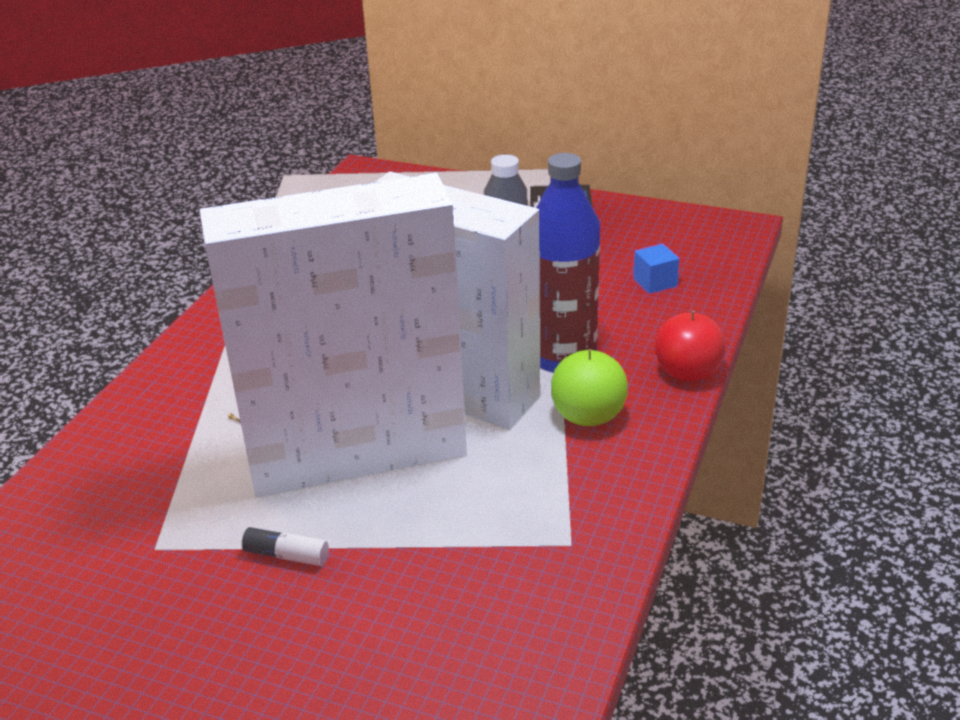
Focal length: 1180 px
Give me the range from the camera to the cube located at (656, 268). No need to be exact. Answer: 128 centimeters
Give me the range from the camera to the bottle located at (567, 265). No need to be exact. Answer: 110 centimeters
Give me the range from the camera to the spot at (567, 240). No need to be exact. Answer: 109 centimeters
Give me the range from the camera to the box located at (341, 329). No need to be exact. Answer: 97 centimeters
Give me the range from the camera to the battery located at (285, 546). No need to be exact. Answer: 97 centimeters
Give me the range from the camera to the spot at (531, 128). No need to be exact. Answer: 160 centimeters
Is the spot at (654, 274) farther from the camera than the spot at (374, 348)? Answer: yes
